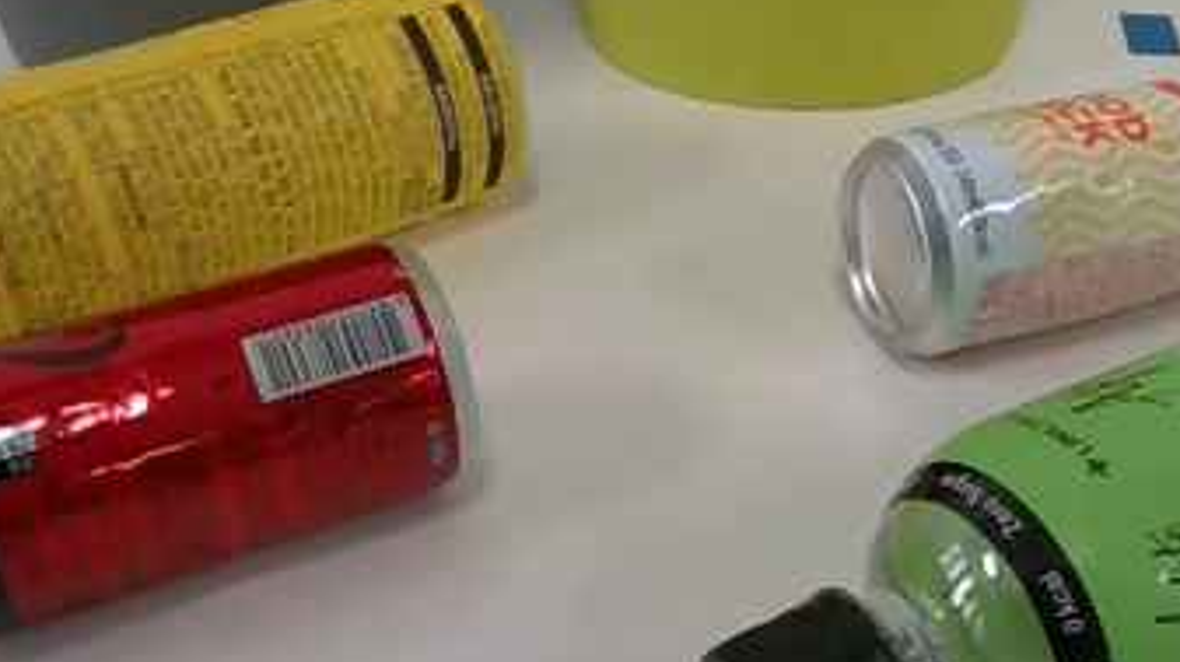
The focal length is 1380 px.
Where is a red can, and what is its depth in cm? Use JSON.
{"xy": [15, 485], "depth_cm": 23.5}
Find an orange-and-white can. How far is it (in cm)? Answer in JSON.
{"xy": [1094, 204], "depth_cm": 31.2}
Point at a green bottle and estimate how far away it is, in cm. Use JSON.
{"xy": [1136, 579], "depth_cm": 19.4}
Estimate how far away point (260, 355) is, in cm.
25.2
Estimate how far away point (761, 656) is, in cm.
19.7
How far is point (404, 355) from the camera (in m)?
0.261
